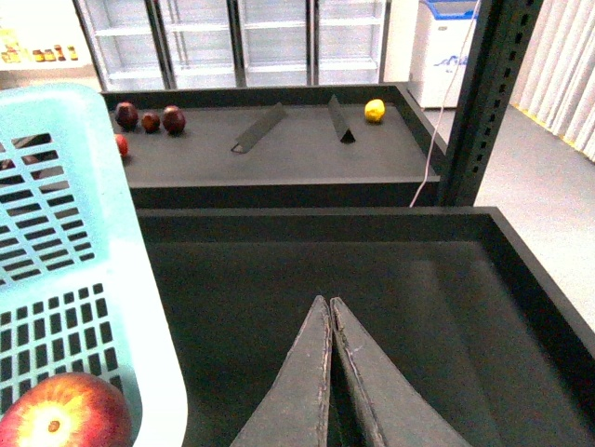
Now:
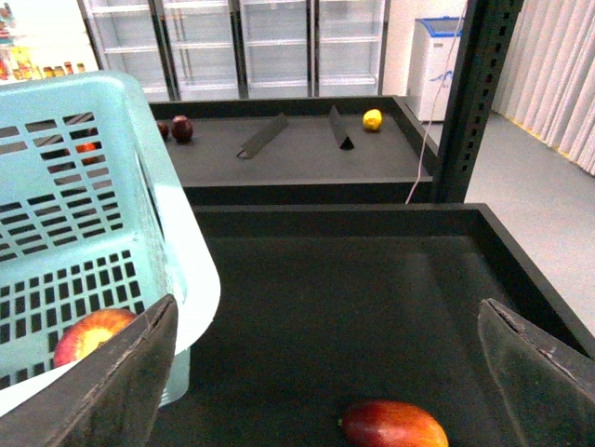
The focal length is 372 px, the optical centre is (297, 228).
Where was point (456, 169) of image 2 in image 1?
[466, 169]
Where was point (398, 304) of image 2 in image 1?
[403, 319]
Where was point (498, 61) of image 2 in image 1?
[518, 54]
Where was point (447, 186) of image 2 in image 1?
[456, 188]
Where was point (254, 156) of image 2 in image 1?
[249, 151]
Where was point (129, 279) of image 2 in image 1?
[100, 320]
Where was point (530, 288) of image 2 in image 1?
[547, 306]
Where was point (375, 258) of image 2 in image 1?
[377, 266]
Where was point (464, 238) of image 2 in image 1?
[473, 244]
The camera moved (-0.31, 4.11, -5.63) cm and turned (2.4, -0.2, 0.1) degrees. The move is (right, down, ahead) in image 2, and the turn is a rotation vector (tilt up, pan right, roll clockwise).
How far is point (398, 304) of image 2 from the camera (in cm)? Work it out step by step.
Match in image 1: (403, 319)
Lens distortion: small
Corrected for the turn = (403, 319) rotated by (-2.4, 0.2, -0.1) degrees = (406, 336)
Shift in y = 336 - 304 = 32 px
Pixels from centre = 336 - 228 = 108 px
Depth = (focal length × move down - pixels from centre × move ahead) / shift = (372 × 4.11 - 108 × (-5.63)) / 32 = (1528.92 - (-608.04)) / 32 = 2136.96 / 32 = 66.8 cm
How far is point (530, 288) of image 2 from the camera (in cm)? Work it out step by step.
Match in image 1: (547, 306)
Lens distortion: small
Corrected for the turn = (547, 306) rotated by (-2.4, 0.2, -0.1) degrees = (551, 322)
Shift in y = 322 - 288 = 34 px
Pixels from centre = 322 - 228 = 94 px
Depth = (focal length × move down - pixels from centre × move ahead) / shift = (372 × 4.11 - 94 × (-5.63)) / 34 = (1528.92 - (-529.22)) / 34 = 2058.14 / 34 = 60.5 cm
